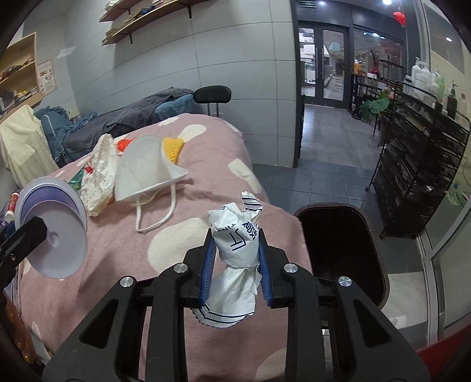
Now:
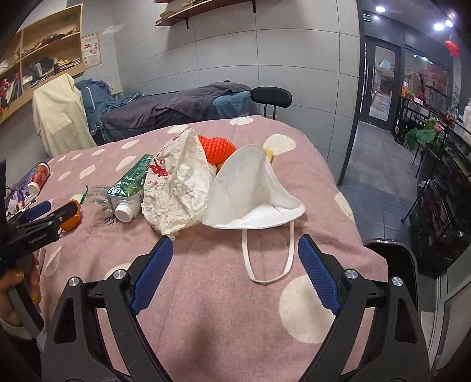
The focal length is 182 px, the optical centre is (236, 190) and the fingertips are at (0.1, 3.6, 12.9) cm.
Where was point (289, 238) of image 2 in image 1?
[171, 199]
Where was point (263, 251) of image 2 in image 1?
[153, 211]
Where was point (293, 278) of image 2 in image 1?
[167, 227]
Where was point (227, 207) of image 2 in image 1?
[135, 186]
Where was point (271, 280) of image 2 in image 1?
[147, 229]
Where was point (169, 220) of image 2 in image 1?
[92, 201]
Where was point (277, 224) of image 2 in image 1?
[154, 187]
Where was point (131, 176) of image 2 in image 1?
[74, 180]
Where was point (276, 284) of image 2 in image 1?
[152, 231]
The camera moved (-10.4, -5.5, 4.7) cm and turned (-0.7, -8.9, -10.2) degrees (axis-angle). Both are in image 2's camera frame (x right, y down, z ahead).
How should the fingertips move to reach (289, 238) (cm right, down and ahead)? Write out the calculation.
Same point in image 1: (171, 199)
Lens distortion: small
Without the rotation = (171, 199) rotated by (0.7, 8.9, 10.2) degrees = (201, 188)
Disparity in x = 201 - 289 = -88 px
Pixels from centre = 201 - 236 = -35 px
Depth = (focal length · move right - pixels from centre · move ahead) / disparity = (182 · (-10.4) - (-35) · 4.7) / (-88) = (-1892.8 - (-164.5)) / (-88) = -1728.3 / (-88) = 19.6 cm
Right of the camera ≈ 6.0 cm
Down from the camera ≈ 5.5 cm
From the fingertips = (right, down, depth) - fingertips = (6.0, 5.5, 19.6) - (0.1, 3.6, 12.9) = (5.9, 1.9, 6.7) cm
Between the fingers? no
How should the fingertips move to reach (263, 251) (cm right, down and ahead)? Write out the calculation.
Same point in image 1: (153, 211)
Lens distortion: too large to triangulate
Depth by eye ≈ 18.0 cm
Right of the camera ≈ 2.8 cm
Down from the camera ≈ 6.4 cm
From the fingertips = (right, down, depth) - fingertips = (2.8, 6.4, 18.0) - (0.1, 3.6, 12.9) = (2.7, 2.8, 5.1) cm
Between the fingers? no
